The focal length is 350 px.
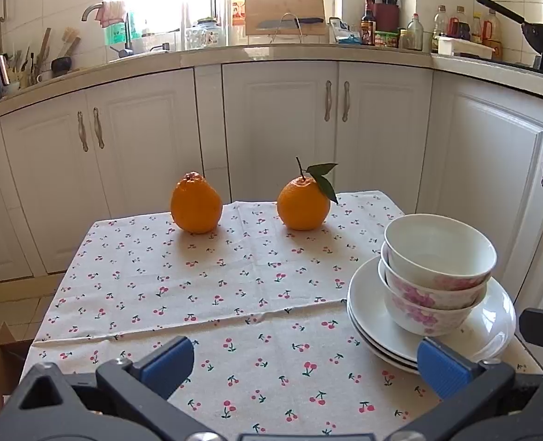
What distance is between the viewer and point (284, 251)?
19.33 inches

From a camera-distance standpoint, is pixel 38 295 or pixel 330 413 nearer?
pixel 330 413

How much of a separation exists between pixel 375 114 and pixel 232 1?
0.83 m

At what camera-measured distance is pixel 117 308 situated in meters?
0.39

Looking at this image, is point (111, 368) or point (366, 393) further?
point (366, 393)

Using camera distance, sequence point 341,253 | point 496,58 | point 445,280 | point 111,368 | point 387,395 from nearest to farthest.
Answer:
point 111,368 → point 445,280 → point 387,395 → point 341,253 → point 496,58

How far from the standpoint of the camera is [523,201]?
760mm

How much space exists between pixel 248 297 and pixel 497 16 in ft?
5.50

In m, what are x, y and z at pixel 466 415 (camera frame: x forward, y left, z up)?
(0.056, -0.041, -0.041)

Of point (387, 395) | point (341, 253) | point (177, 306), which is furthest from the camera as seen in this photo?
point (341, 253)

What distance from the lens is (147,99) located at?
1028 millimetres

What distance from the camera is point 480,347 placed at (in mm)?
280

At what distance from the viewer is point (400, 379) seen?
0.28 m

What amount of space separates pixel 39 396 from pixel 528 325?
0.20 metres

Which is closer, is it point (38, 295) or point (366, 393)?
point (366, 393)

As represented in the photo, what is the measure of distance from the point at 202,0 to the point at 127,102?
75.1 centimetres

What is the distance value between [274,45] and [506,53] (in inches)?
42.92

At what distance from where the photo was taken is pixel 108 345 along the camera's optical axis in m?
0.34

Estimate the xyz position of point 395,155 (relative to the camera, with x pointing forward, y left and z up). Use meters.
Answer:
(1.254, -0.469, 0.258)

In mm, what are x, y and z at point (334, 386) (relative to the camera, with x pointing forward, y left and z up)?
(286, -56, -151)

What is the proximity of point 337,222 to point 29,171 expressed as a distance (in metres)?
1.13

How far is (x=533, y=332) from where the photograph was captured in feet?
0.42

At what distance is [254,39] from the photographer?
136.8 centimetres
